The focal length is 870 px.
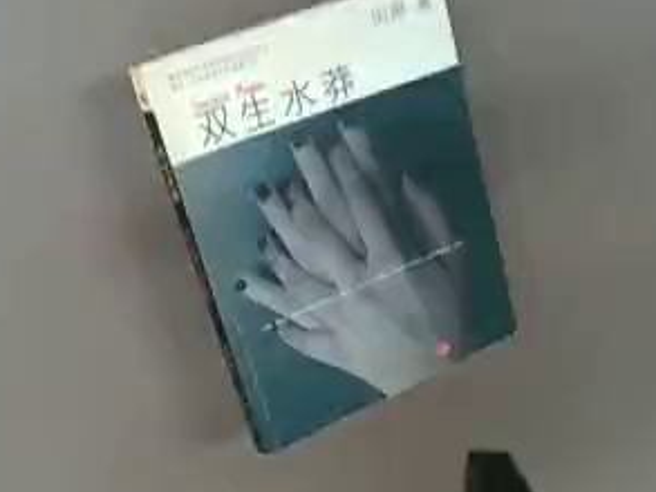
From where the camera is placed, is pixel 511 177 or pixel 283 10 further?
pixel 511 177

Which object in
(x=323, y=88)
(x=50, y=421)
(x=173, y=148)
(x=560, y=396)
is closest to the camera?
(x=173, y=148)

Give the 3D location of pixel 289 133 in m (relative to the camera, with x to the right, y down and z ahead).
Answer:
(-0.019, -0.057, 0.430)

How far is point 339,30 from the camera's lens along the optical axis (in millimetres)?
427

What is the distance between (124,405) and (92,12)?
21.3 cm

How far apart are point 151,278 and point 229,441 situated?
4.23 inches

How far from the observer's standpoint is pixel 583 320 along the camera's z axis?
0.534 meters

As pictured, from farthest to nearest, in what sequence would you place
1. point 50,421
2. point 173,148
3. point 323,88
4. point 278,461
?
point 278,461
point 50,421
point 323,88
point 173,148

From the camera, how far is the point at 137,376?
47.6 cm

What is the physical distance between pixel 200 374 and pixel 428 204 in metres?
0.157

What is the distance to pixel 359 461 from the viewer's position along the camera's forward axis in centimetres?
52.3

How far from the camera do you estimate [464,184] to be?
18.73 inches

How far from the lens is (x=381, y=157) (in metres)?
0.454

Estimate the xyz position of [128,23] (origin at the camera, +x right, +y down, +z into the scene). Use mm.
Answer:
(-100, -112, 424)

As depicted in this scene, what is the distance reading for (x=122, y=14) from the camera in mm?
423

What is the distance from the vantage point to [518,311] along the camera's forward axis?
0.523m

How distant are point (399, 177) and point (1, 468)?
0.876 ft

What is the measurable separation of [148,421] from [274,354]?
91mm

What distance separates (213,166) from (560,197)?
210 mm

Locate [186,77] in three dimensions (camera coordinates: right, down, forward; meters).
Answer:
(-0.066, -0.080, 0.401)

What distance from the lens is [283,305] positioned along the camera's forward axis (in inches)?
17.60

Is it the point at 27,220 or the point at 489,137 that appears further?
the point at 489,137
